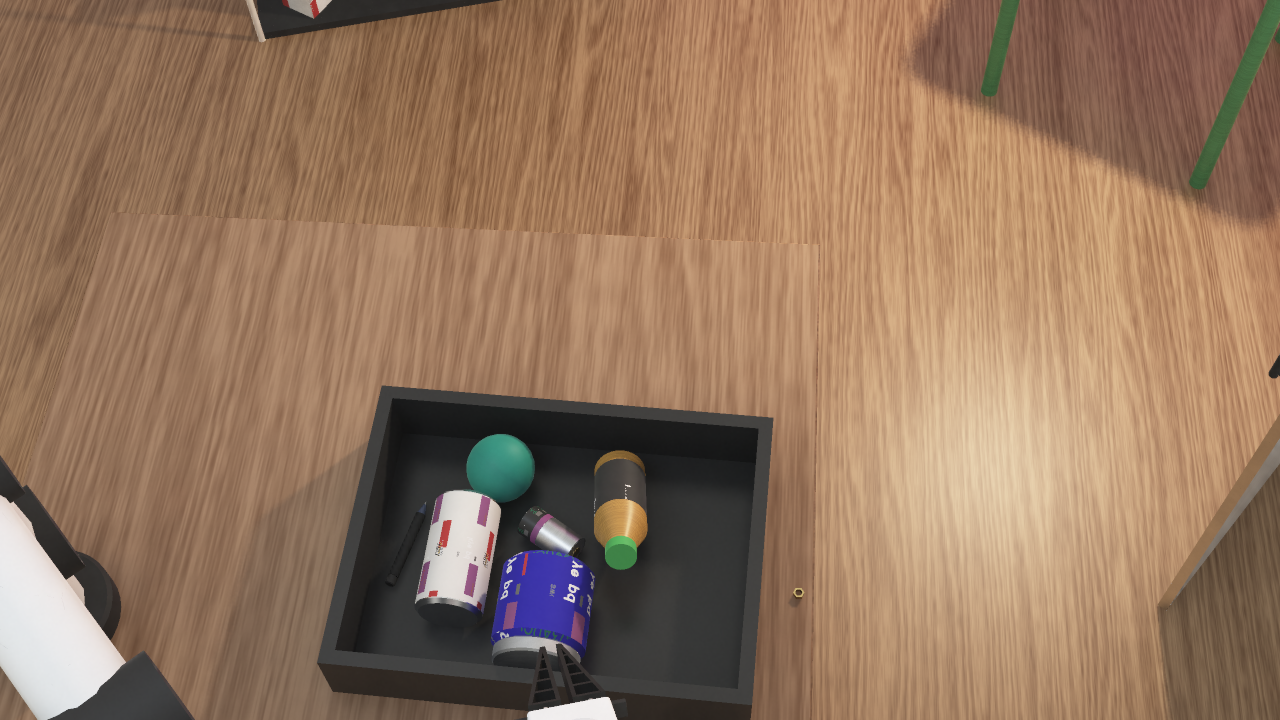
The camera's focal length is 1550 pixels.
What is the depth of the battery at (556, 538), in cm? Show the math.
Physical size ≈ 6.8 cm
Edges: (523, 516), (579, 554)
Size in the image = √((579 - 523)² + (554 - 516)²) = 68 px
Depth = focal length × physical size / size in the image = 1550 × 6.8 / 68 = 155.0 cm
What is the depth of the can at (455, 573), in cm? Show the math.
Physical size ≈ 13.4 cm
Edges: (445, 626), (472, 490)
Size in the image = √((472 - 445)² + (626 - 490)²) = 139 px
Depth = focal length × physical size / size in the image = 1550 × 13.4 / 139 = 149.4 cm
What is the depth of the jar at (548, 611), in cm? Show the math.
Physical size ≈ 8.7 cm
Edges: (497, 604), (589, 617)
Size in the image = √((589 - 497)² + (617 - 604)²) = 93 px
Depth = focal length × physical size / size in the image = 1550 × 8.7 / 93 = 145.0 cm
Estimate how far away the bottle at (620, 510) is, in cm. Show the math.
Physical size ≈ 5.0 cm
Edges: (594, 510), (646, 510)
Size in the image = 646 - 594 = 52 px
Depth = focal length × physical size / size in the image = 1550 × 5.0 / 52 = 149.0 cm
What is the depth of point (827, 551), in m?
2.21
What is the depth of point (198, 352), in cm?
169.8
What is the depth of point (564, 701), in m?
1.44
